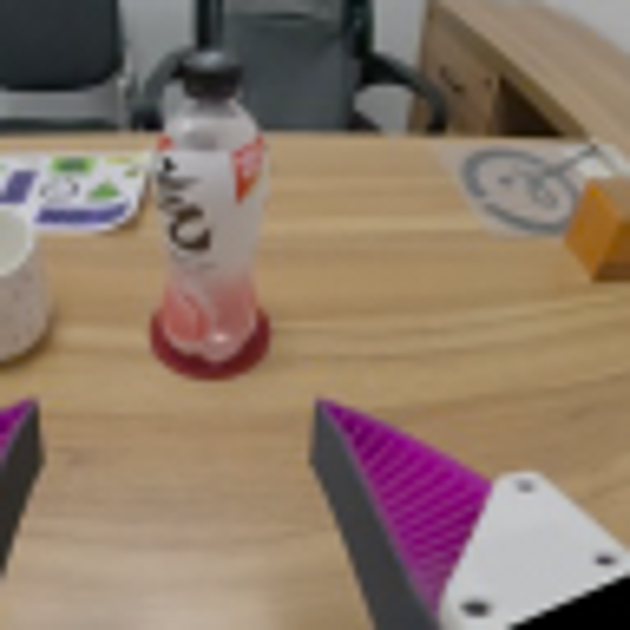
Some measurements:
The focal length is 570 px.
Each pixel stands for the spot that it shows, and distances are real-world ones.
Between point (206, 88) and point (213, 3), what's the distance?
104 cm

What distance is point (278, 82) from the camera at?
113 cm

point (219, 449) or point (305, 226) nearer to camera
point (219, 449)

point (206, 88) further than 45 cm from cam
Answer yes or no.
no

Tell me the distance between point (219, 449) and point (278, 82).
96 cm

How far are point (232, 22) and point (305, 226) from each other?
76 cm

